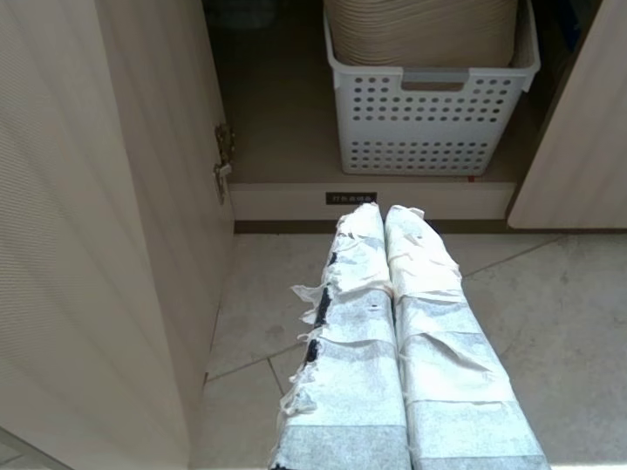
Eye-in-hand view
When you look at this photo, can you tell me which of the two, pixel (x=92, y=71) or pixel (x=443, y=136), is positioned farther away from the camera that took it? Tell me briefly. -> Farther: pixel (x=443, y=136)
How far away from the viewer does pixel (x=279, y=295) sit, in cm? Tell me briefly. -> Somewhere near 83.2 centimetres.
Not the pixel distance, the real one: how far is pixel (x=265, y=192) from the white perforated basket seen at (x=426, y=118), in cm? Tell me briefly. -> Roughly 24.4 centimetres.
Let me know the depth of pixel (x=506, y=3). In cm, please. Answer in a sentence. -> It's about 67.6 centimetres away.
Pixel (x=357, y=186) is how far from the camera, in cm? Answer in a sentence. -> That's 79.5 centimetres.
